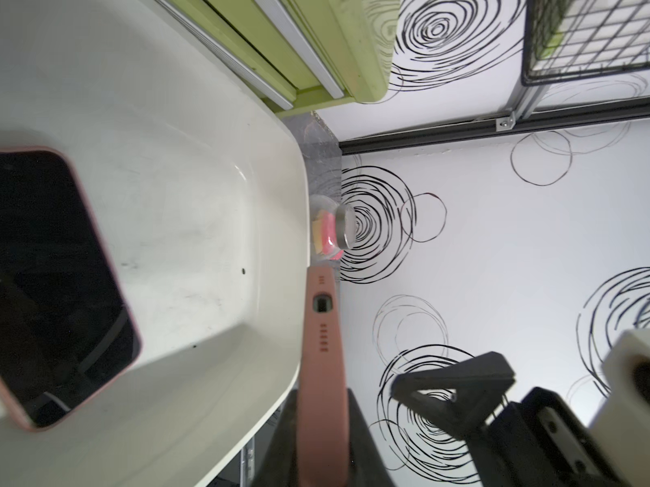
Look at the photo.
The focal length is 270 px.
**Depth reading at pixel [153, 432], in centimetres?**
21.6 cm

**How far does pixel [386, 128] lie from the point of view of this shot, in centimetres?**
70.7 cm

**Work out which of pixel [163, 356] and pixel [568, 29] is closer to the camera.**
pixel [568, 29]

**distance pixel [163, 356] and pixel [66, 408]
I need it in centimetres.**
7.2 cm

